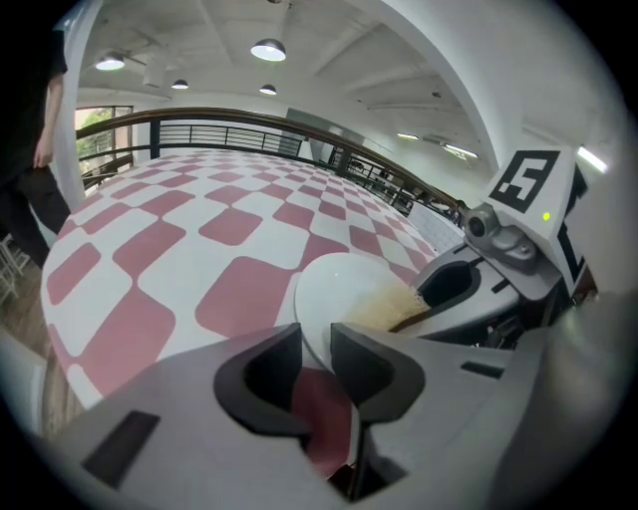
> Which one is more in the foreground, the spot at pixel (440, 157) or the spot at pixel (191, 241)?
The spot at pixel (191, 241)
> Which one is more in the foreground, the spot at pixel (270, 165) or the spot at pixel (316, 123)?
The spot at pixel (270, 165)
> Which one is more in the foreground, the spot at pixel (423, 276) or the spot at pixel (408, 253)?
The spot at pixel (423, 276)
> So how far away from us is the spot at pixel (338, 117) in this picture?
About 184 inches
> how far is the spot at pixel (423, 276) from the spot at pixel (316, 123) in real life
About 274 inches
